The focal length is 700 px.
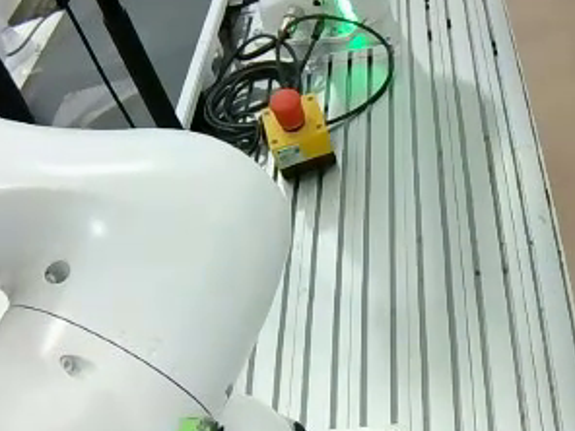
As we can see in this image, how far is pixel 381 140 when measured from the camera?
0.882m

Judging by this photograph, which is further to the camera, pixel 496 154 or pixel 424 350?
pixel 496 154

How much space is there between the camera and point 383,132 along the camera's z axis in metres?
0.888

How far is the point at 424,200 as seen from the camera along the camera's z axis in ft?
2.610

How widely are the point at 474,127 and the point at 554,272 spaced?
244 mm

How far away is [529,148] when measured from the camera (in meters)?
0.799

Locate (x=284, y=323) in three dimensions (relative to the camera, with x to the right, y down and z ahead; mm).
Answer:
(-4, 114, 744)

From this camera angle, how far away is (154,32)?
1.120 meters

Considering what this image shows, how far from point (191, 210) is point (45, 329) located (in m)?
0.074

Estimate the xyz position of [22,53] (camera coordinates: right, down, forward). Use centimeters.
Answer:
(-54.1, -32.5, 133.2)

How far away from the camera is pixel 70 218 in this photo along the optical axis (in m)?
0.262

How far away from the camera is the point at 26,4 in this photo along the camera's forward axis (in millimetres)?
3414

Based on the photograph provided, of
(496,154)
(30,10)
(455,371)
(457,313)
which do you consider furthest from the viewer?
(30,10)

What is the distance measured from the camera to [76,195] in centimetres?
26.2

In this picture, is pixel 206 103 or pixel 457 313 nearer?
pixel 457 313

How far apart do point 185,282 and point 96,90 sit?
0.892 meters

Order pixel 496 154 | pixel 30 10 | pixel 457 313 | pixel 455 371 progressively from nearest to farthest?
pixel 455 371 < pixel 457 313 < pixel 496 154 < pixel 30 10

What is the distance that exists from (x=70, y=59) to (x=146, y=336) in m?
1.042

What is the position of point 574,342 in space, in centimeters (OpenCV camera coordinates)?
(27.0, 12.1, 62.1)

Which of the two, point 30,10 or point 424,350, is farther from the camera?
point 30,10

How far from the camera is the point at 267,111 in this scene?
879 mm

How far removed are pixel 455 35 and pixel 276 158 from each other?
34.5cm

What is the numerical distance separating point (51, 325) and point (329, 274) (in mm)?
528
